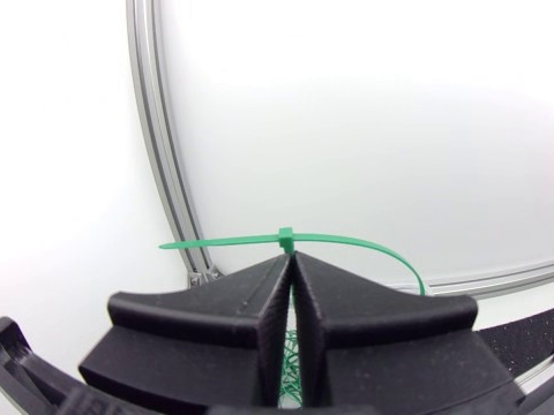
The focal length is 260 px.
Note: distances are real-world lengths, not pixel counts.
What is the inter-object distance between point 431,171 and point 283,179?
0.235m

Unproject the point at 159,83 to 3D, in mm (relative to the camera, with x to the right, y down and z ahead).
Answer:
(-188, -191, 349)

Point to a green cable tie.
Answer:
[326, 240]

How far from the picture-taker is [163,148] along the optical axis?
1.238 ft

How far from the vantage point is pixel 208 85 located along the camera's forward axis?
14.28 inches

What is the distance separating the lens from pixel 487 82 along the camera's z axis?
0.850 feet

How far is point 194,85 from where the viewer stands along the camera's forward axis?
0.366 metres

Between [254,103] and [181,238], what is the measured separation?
0.892 feet

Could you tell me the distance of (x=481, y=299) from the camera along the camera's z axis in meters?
0.390

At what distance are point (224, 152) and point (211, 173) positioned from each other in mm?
47

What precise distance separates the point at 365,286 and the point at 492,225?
1.581 feet

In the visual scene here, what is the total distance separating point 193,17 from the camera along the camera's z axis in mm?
311

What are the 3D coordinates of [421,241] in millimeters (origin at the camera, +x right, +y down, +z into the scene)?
(255, 64, 411)

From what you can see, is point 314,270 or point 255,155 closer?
point 314,270

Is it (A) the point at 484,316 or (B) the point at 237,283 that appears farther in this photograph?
(A) the point at 484,316

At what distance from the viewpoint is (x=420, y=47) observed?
26.8 centimetres

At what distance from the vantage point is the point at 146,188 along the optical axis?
38.6 cm

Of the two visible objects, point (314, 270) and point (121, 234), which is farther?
point (121, 234)
